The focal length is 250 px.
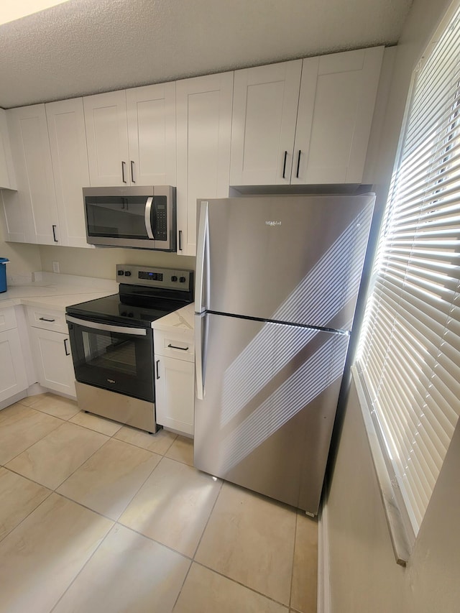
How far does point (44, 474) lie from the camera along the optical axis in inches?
62.9

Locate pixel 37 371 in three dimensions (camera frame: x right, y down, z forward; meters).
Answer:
(-1.74, 0.58, 2.27)

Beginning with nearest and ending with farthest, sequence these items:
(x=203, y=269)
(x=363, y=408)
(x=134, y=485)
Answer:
(x=363, y=408) → (x=203, y=269) → (x=134, y=485)

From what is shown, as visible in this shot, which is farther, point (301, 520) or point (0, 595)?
point (301, 520)

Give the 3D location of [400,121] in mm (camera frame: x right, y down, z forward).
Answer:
(669, -724, 984)

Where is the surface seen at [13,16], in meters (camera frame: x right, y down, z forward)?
(-1.01, -1.35, 1.17)

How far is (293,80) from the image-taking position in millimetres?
1374

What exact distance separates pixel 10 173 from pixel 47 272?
0.96m

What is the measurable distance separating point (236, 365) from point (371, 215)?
92cm

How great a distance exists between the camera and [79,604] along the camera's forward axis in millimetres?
1053

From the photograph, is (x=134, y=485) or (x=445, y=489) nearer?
(x=445, y=489)

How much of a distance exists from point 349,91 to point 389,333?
1.31m

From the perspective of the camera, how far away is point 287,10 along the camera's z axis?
109cm

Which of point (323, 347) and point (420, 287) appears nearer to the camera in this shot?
point (420, 287)

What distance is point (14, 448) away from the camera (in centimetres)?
177

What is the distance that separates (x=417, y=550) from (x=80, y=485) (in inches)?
69.9

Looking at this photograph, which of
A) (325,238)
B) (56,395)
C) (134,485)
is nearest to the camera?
(325,238)

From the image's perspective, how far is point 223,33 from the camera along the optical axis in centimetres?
123

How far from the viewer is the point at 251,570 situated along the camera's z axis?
119cm

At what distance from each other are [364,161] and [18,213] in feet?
9.24

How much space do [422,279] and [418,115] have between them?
0.61m

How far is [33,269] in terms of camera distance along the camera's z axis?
2.70 m

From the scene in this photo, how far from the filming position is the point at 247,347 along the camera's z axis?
1287 millimetres
